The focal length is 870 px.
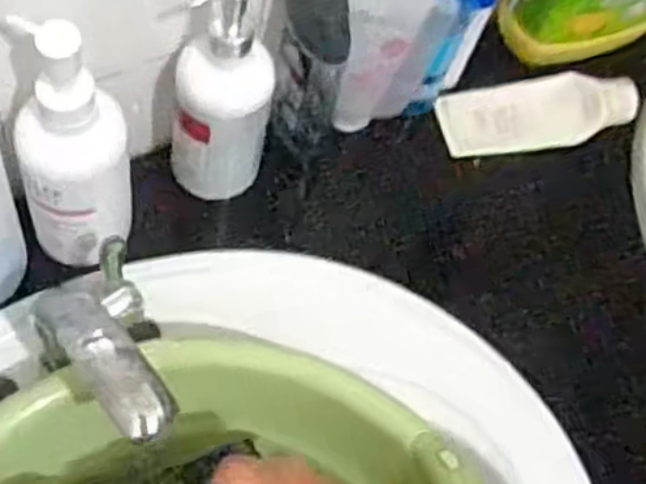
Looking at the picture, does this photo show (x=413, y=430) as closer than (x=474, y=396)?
Yes

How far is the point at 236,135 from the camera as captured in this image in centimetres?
61.5

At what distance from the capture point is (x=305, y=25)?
596 mm

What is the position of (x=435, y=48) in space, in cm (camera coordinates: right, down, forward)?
(8.2, -14.8, 66.3)

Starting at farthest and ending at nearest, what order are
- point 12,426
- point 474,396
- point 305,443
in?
point 474,396 > point 305,443 > point 12,426

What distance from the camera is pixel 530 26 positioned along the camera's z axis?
0.738m

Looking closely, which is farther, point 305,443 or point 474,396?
point 474,396

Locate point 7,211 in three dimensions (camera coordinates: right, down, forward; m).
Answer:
(-0.212, -0.021, 0.563)

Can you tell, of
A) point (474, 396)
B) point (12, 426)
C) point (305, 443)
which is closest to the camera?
point (12, 426)

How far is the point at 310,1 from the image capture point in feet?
1.919

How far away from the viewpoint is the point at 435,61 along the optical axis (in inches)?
26.85

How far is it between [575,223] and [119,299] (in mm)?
387

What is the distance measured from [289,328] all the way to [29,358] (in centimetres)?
19.8

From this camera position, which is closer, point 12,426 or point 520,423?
point 12,426

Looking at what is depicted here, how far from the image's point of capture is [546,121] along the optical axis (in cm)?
75.0

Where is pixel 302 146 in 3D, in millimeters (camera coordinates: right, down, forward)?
(-21, -85, 759)

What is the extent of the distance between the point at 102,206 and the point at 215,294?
153 millimetres

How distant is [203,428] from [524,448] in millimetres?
215

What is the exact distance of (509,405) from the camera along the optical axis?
2.087ft

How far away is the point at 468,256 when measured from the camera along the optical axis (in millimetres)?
755

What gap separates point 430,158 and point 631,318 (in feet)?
0.643

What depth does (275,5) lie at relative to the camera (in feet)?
2.006

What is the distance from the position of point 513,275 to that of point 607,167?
11.8 cm
